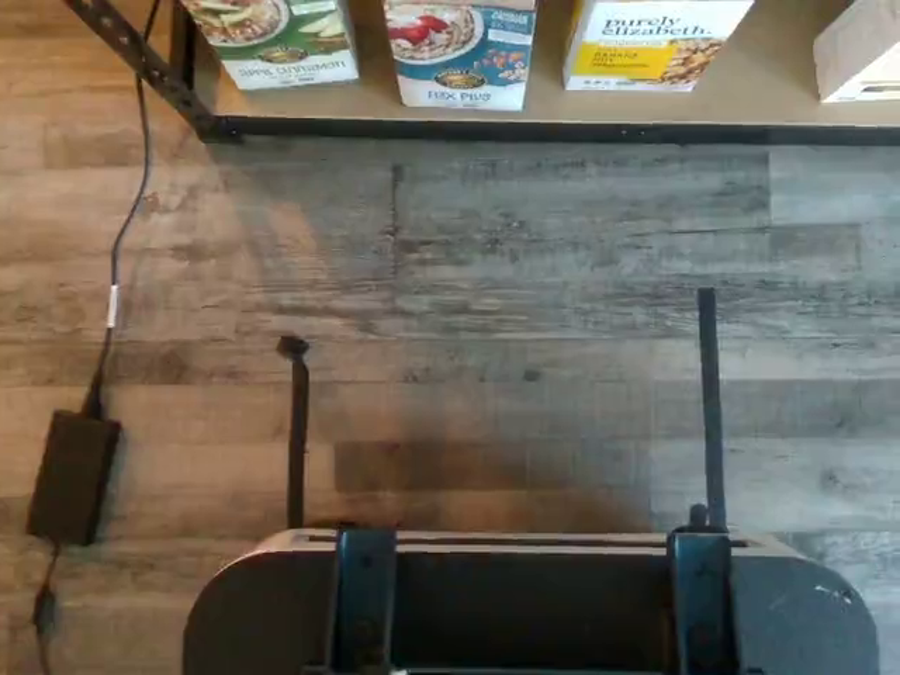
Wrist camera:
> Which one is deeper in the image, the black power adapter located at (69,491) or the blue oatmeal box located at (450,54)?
The black power adapter.
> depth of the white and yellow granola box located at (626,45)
Approximately 76.8 centimetres.
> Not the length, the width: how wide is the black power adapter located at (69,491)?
Approximately 7.5 centimetres.
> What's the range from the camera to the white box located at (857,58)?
Approximately 80.0 centimetres.
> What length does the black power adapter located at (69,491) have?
Approximately 14.7 centimetres.
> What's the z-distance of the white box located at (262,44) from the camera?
Approximately 77.9 centimetres.
